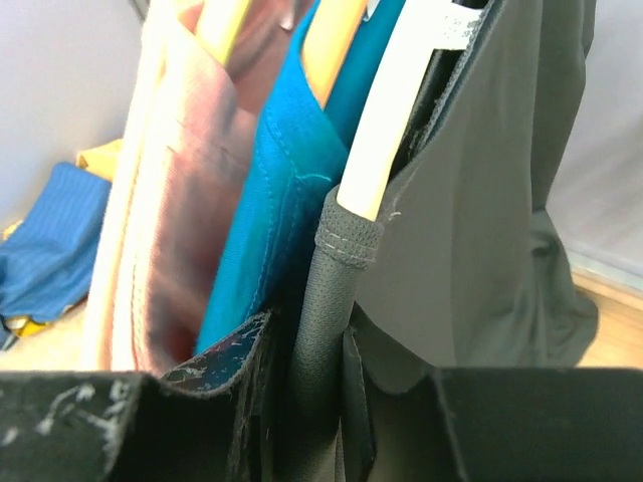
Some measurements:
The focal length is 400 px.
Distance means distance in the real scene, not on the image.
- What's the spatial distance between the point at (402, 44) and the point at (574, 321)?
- 51 cm
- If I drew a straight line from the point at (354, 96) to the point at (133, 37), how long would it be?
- 63 cm
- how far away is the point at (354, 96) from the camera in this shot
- 13 cm
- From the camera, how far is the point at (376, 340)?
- 9 cm
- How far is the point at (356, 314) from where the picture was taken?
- 11 cm
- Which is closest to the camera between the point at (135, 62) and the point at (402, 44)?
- The point at (402, 44)
